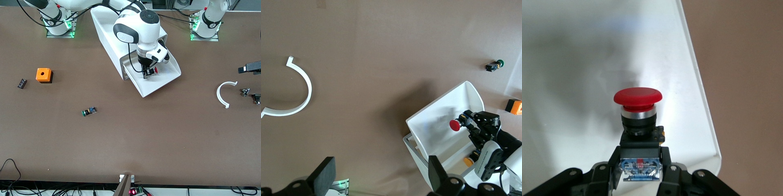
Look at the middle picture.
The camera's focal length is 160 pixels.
In this image, the depth of the drawer at (440, 118) is roughly 0.538 m.
The camera is separated from the spot at pixel (476, 177) by 0.496 m.
The estimated depth of the spot at pixel (349, 11) from the camera is 0.443 m.
From the camera's viewpoint, the farther of the spot at pixel (438, 79) and the spot at pixel (431, 142) is the spot at pixel (438, 79).
The camera sees the spot at pixel (351, 58) at a depth of 0.493 m.
As the crow flies, the spot at pixel (431, 142) to the drawer at (440, 118) is 0.093 m.
